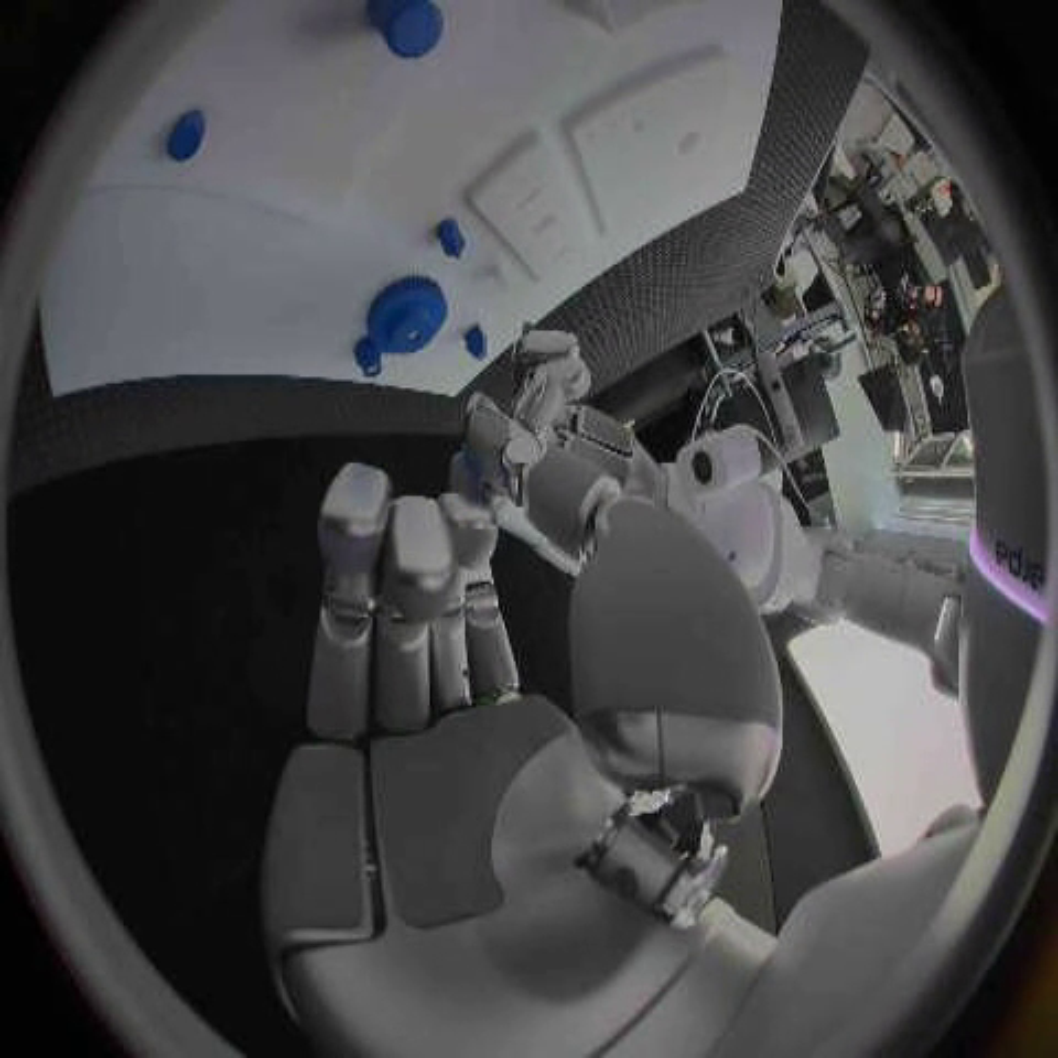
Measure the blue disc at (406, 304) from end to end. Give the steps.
Actual span ≈ 4.7 cm
Opposite edges: (406, 278), (406, 353)
Span in the image = 353 − 278 = 75 px
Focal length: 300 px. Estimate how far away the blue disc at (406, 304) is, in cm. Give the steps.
Depth = focal length × actual span ÷ span in the image = 300 × 4.7 ÷ 75 = 18.8 cm
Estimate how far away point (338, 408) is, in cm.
26.6
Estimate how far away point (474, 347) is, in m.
0.26
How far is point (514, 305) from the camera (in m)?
0.25
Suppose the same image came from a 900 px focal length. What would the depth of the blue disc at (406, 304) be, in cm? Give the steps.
Depth = focal length × actual span ÷ span in the image = 900 × 4.7 ÷ 75 = 56.4 cm
